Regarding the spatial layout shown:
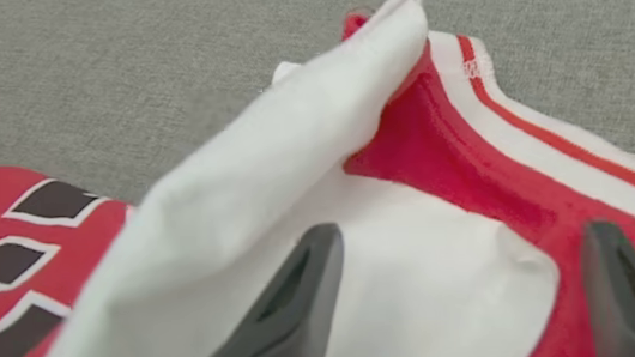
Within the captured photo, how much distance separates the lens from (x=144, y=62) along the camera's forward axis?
0.258 metres

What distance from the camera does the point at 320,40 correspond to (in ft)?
0.776

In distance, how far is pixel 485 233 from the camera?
0.136 meters

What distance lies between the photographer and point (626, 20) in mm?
200

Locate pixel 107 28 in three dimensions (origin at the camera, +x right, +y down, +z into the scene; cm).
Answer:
(-9.1, -6.7, 28.4)

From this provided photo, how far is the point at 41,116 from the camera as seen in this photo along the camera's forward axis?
0.834ft

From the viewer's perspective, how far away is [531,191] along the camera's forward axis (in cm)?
14.0

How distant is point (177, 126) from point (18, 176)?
0.050 m

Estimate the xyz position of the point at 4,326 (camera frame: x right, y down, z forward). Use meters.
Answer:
(-0.071, 0.034, 0.157)

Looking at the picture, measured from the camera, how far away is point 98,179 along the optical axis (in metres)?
0.222

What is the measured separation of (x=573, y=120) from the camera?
17.7 centimetres

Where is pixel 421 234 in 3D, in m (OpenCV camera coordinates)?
(0.024, 0.013, 0.139)

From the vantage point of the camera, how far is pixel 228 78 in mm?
236
